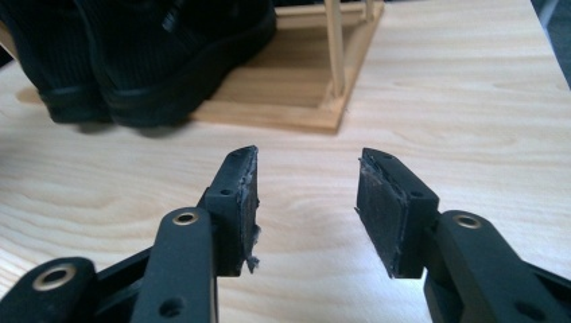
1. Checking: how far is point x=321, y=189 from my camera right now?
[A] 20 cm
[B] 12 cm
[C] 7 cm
[A]
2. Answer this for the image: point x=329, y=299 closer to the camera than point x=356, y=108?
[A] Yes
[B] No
[A]
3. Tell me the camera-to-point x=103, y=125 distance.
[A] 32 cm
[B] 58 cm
[A]
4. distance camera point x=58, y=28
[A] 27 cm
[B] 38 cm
[A]
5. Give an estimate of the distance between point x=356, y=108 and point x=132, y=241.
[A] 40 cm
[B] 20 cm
[B]
